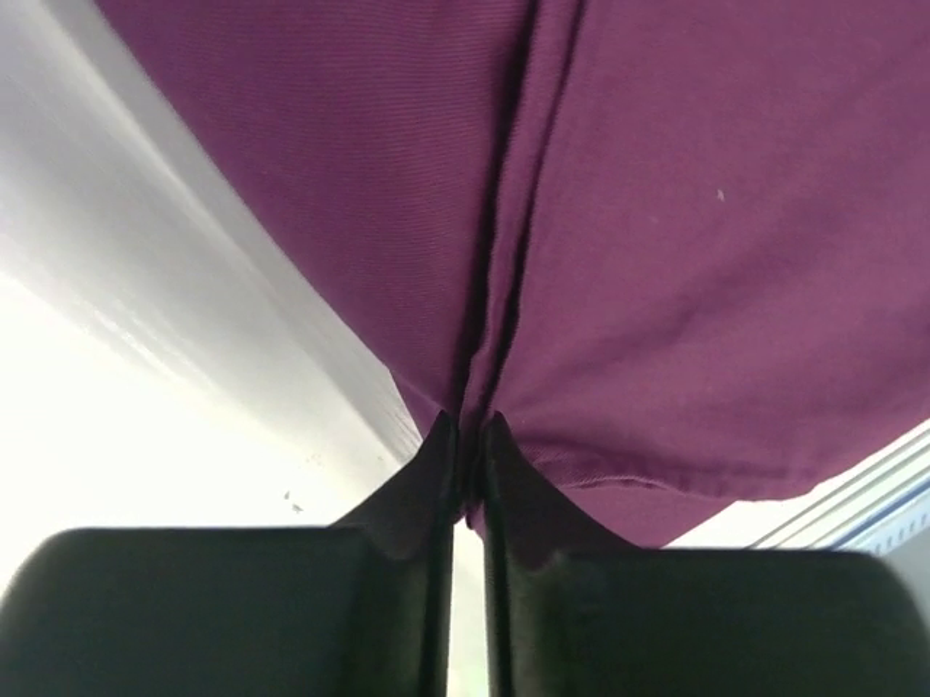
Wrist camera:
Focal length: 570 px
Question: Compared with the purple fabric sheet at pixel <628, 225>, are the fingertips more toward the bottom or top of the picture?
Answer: bottom

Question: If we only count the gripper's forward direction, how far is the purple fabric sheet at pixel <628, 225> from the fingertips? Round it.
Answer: about 4 cm

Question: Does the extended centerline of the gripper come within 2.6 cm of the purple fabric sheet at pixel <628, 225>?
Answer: no

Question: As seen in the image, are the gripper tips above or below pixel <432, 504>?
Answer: above

